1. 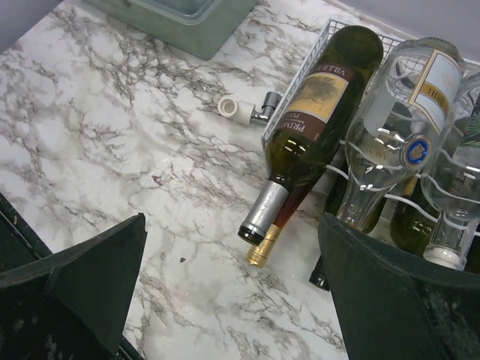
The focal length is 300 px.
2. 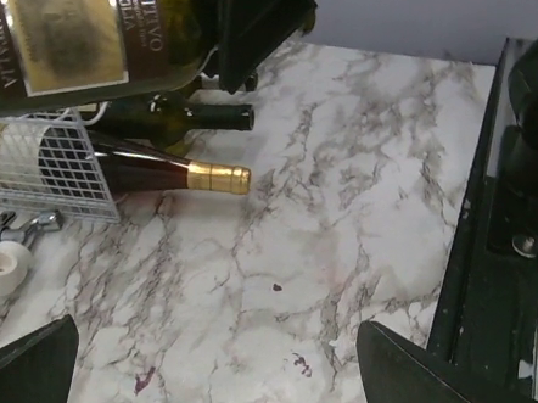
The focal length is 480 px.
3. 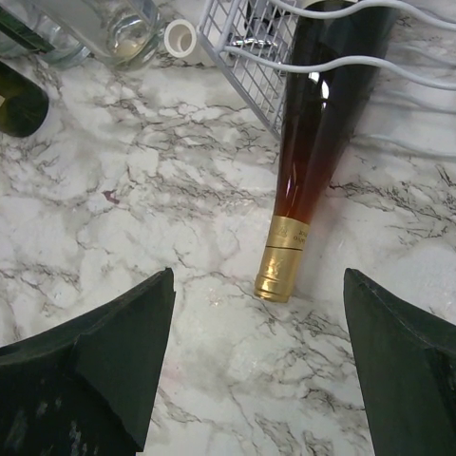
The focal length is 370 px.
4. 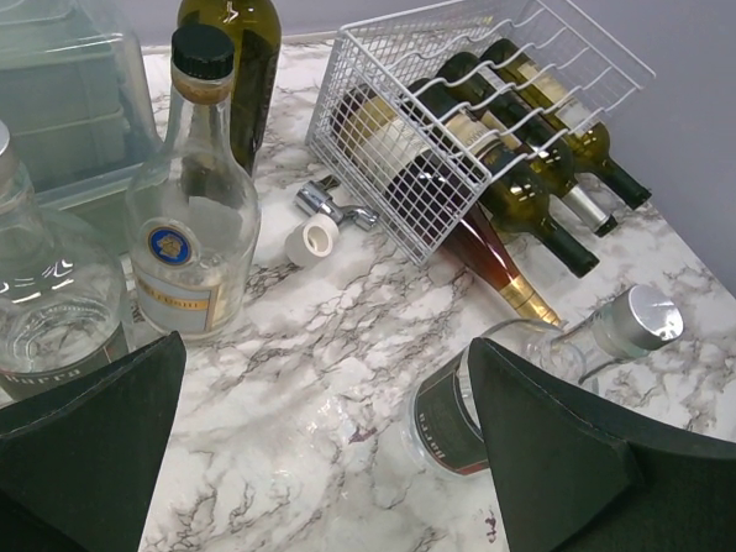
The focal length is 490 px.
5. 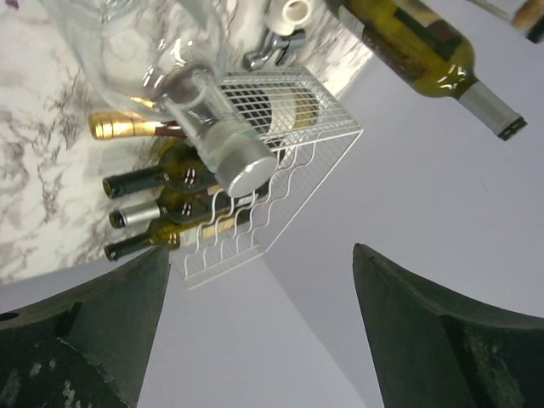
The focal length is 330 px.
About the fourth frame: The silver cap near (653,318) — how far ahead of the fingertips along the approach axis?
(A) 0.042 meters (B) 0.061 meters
B
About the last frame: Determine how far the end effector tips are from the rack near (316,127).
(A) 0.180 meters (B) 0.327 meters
B
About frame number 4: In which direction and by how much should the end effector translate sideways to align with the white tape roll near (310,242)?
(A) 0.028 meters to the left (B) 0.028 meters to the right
A
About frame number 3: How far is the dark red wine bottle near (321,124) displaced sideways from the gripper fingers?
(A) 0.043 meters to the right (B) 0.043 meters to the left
A
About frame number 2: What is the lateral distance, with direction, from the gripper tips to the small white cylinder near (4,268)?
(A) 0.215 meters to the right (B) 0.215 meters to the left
B
